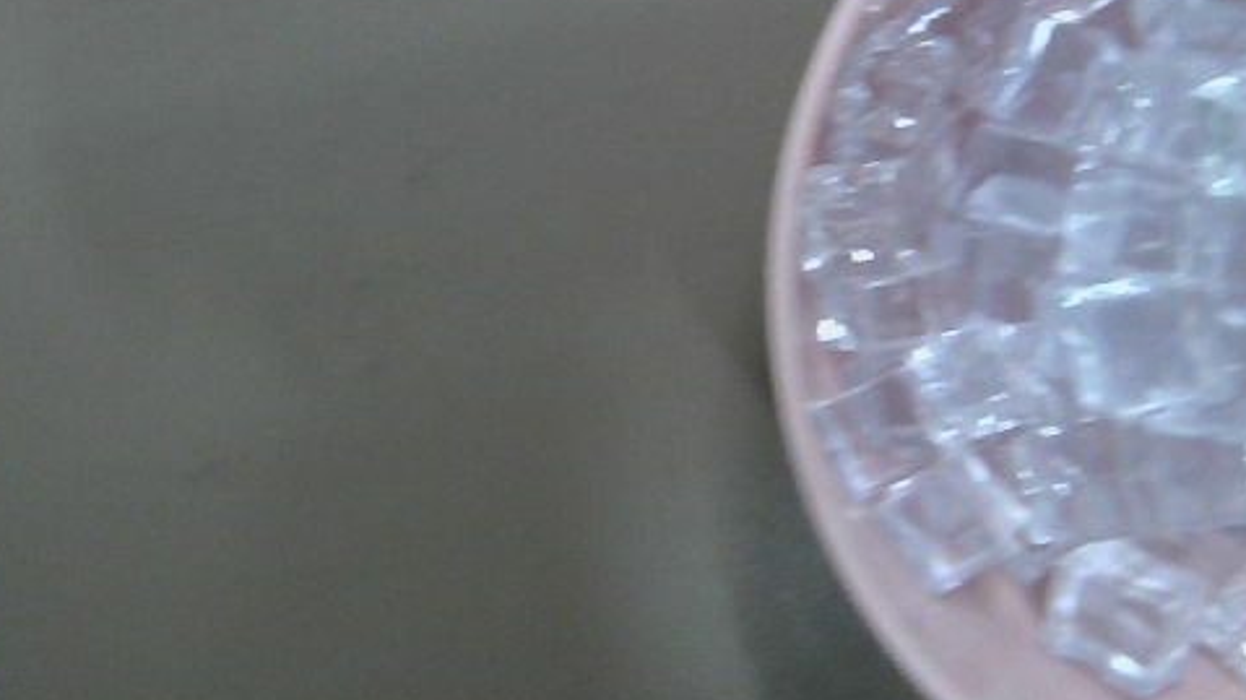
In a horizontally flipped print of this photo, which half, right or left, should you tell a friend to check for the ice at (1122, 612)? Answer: left
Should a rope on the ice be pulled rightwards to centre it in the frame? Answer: no
